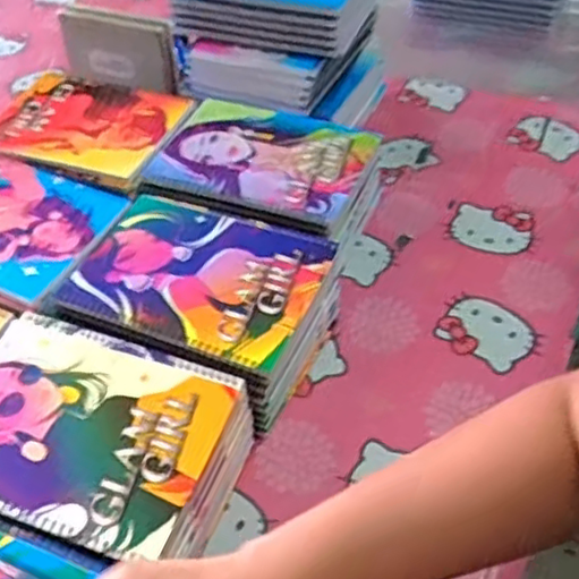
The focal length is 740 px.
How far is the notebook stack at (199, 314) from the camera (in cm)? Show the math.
Opposite edges: (106, 234), (314, 355)
Actual size ≈ 21.2 cm
Size in the image = sqrt((314 - 106)^2 + (355 - 234)^2) = 241 px
Depth = focal length * actual size / size in the image = 740 * 21.2 / 241 = 65.1 cm
